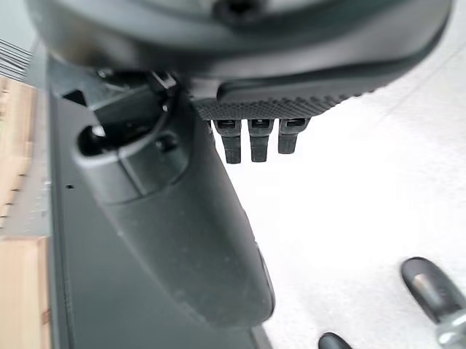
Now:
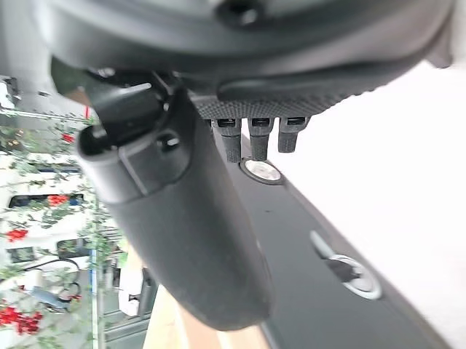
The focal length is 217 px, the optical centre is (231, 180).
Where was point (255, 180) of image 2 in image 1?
hidden
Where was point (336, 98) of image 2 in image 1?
on the gripper
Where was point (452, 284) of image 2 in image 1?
[286, 297]
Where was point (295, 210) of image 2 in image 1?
hidden
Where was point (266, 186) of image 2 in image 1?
hidden
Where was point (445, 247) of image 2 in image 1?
[288, 262]
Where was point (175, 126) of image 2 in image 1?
on the gripper
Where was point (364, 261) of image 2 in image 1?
hidden
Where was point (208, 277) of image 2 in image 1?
on the gripper
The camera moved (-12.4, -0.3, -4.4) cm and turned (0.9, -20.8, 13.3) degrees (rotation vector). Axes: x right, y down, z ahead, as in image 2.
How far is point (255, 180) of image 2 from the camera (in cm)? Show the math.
Same point in image 1: hidden, so can't triangulate
Depth by eye ≈ 81.1 cm
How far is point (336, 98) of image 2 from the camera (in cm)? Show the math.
Same point in image 1: it moves with the camera, so can't triangulate
Depth by eye ≈ 6.6 cm
